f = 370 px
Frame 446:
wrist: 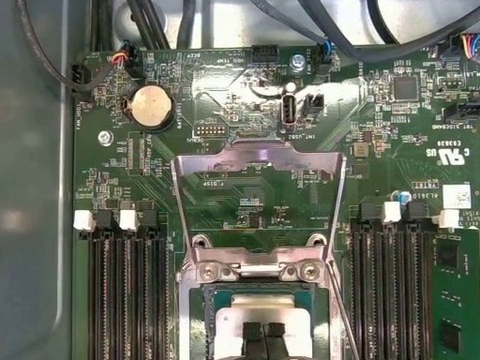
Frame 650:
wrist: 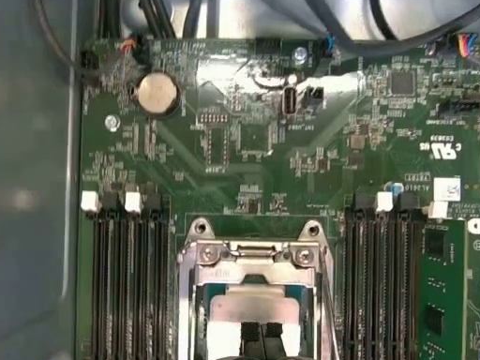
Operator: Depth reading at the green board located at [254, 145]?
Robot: 7.4 inches.
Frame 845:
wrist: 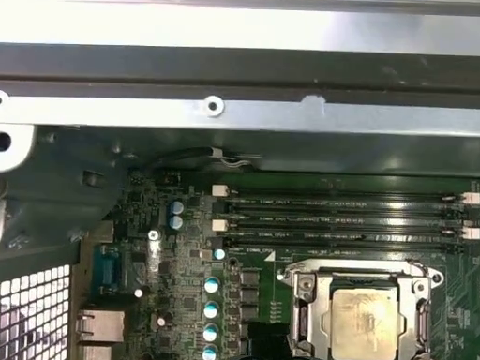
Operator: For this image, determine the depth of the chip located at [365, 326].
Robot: 8.5 inches.
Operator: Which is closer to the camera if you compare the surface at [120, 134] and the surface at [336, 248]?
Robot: The surface at [120, 134].
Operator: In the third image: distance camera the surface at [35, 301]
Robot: 6.4 inches.
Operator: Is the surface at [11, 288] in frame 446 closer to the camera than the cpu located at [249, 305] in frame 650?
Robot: Yes.
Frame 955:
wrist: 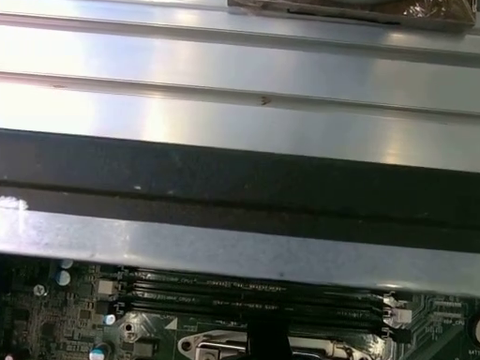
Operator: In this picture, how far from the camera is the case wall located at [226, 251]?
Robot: 2.2 inches.
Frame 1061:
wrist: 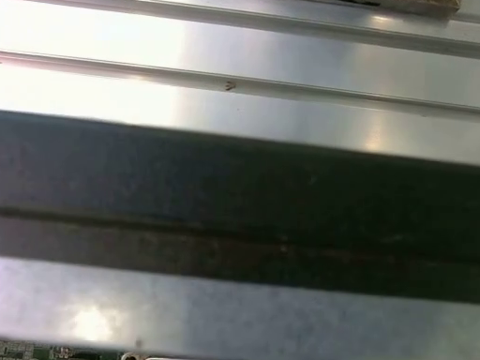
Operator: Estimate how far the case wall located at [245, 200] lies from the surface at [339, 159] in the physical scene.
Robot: 0.4 inches.
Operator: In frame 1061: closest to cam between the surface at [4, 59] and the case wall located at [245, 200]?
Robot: The case wall located at [245, 200].
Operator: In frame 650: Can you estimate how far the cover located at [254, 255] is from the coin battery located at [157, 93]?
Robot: 3.6 inches.
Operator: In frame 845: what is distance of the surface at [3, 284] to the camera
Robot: 5.5 inches.
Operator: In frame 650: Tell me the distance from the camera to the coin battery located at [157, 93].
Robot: 7.3 inches.
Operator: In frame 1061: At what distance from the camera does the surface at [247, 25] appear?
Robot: 8.7 inches.
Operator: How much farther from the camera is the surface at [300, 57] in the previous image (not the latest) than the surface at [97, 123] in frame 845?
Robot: 6.3 inches.
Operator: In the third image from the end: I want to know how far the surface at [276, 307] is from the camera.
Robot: 8.9 inches.
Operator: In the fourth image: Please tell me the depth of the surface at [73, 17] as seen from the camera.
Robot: 9.7 inches.
